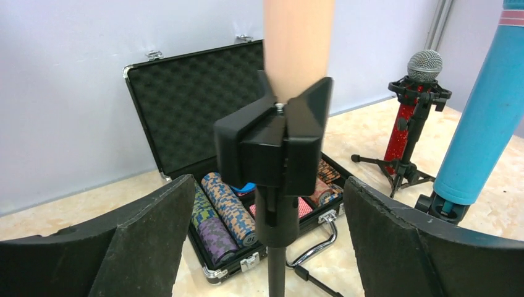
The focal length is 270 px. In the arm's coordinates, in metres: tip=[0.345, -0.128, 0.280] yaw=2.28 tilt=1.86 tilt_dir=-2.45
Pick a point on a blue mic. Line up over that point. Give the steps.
Blue mic: at (494, 111)
Going straight down, the gripper lands at: (266, 183)
Gap right in the image ≈ 0.154 m
Gap up in the image ≈ 0.048 m
Image right, in the arm's axes = (cos(yaw), sin(yaw)) = (cos(2.28), sin(2.28)) = (-0.651, 0.759)
Image up, in the arm's axes = (-sin(yaw), cos(yaw)) = (-0.759, -0.651)
Move = gap right * image right + gap up * image up = 0.154 * (-0.651, 0.759) + 0.048 * (-0.759, -0.651) = (-0.137, 0.086) m
Goal = tip + move = (0.345, -0.128) + (-0.137, 0.086) = (0.208, -0.042) m
Distance to move = sqrt((-0.137)^2 + 0.086^2) = 0.162 m
Already lined up (within 0.02 m)? 0.162 >= 0.02, so no
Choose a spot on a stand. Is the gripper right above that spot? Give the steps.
Stand: at (270, 134)
Going straight down, the gripper lands at: (266, 183)
Gap right in the image ≈ 0.003 m
Gap up in the image ≈ -0.030 m (as if seen from straight overhead; perspective puts the point's pixel above the landing spot)
Image right, in the arm's axes = (cos(yaw), sin(yaw)) = (cos(2.28), sin(2.28)) = (-0.651, 0.759)
Image up, in the arm's axes = (-sin(yaw), cos(yaw)) = (-0.759, -0.651)
Move = gap right * image right + gap up * image up = 0.003 * (-0.651, 0.759) + (-0.030) * (-0.759, -0.651) = (0.021, 0.022) m
Goal = tip + move = (0.345, -0.128) + (0.021, 0.022) = (0.366, -0.106) m
Distance to move = sqrt(0.021^2 + 0.022^2) = 0.030 m
Lined up (within 0.02 m)? 0.030 >= 0.02, so no
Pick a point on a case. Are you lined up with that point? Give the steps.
Case: at (190, 88)
Going straight down, the gripper lands at: (266, 183)
Gap right in the image ≈ -0.145 m
Gap up in the image ≈ 0.361 m
Image right, in the arm's axes = (cos(yaw), sin(yaw)) = (cos(2.28), sin(2.28)) = (-0.651, 0.759)
Image up, in the arm's axes = (-sin(yaw), cos(yaw)) = (-0.759, -0.651)
Move = gap right * image right + gap up * image up = -0.145 * (-0.651, 0.759) + 0.361 * (-0.759, -0.651) = (-0.180, -0.345) m
Goal = tip + move = (0.345, -0.128) + (-0.180, -0.345) = (0.165, -0.473) m
Distance to move = sqrt((-0.180)^2 + (-0.345)^2) = 0.389 m
Lined up (within 0.02 m)? 0.389 >= 0.02, so no
